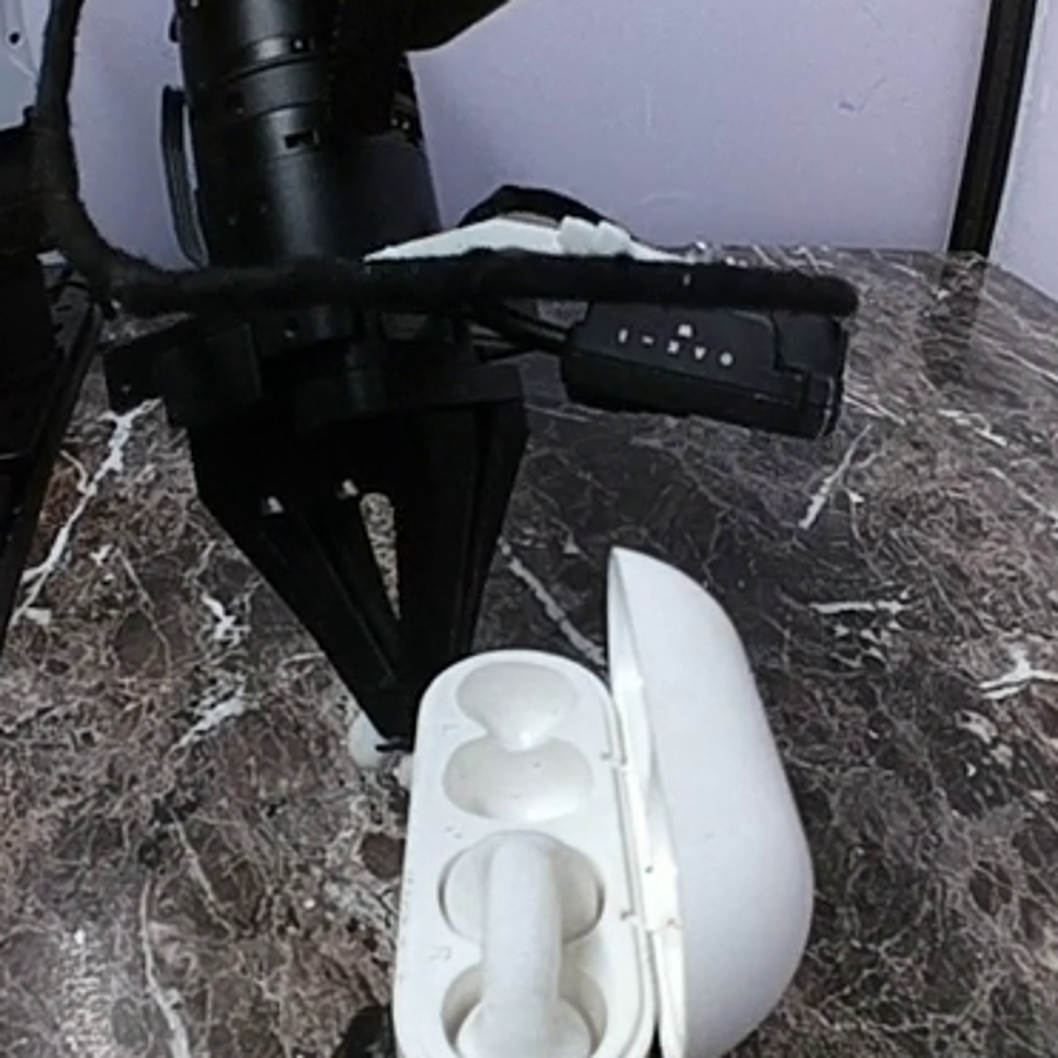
Q: Tell me the x, y and z of the hinged lid as seen from the camera, in centimetres, with x right, y down, z forward.
A: (1.9, 2.2, 8.3)
